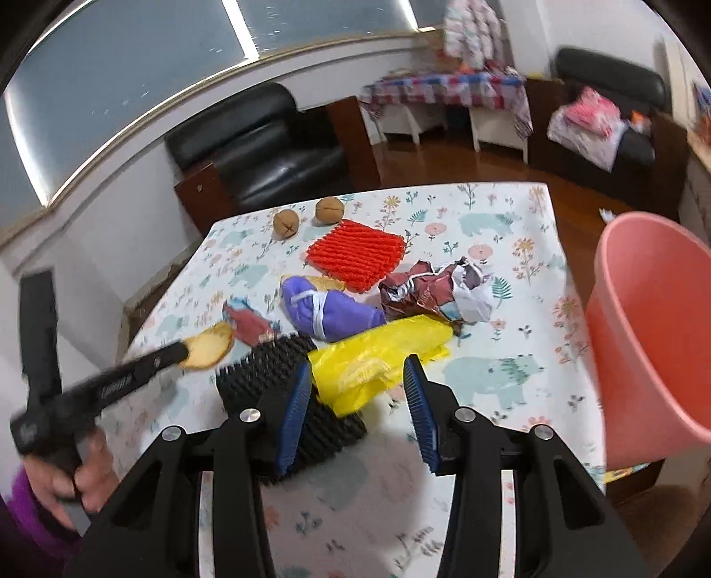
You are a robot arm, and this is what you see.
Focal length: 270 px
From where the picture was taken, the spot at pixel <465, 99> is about 48 in away.
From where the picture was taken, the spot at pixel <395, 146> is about 75 in away.
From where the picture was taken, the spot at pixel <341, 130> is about 42 in away.
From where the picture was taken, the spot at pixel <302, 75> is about 55 in away.
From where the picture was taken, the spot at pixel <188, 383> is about 9 in away.
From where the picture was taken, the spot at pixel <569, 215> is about 35 in away.
